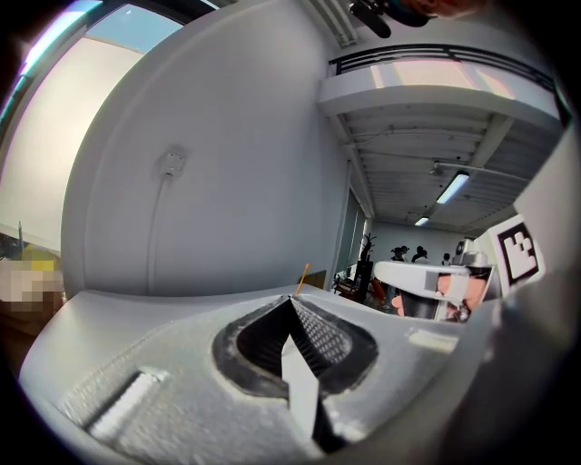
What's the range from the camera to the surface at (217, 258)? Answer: I'd say 61.0cm.
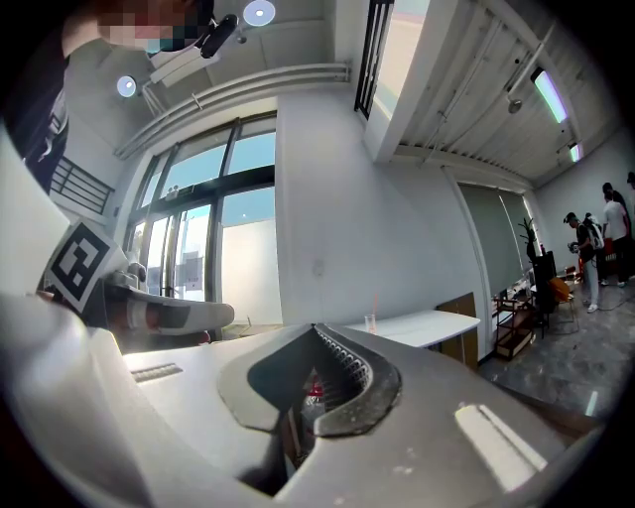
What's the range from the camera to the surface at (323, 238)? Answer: I'd say 138.2cm.
